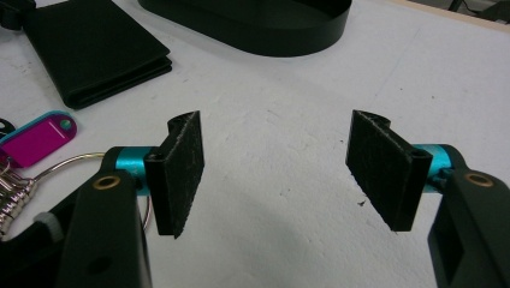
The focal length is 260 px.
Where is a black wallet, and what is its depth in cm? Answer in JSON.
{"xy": [101, 55], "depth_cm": 23.2}
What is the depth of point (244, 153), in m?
0.185
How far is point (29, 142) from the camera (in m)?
0.173
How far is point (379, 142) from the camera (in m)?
0.090
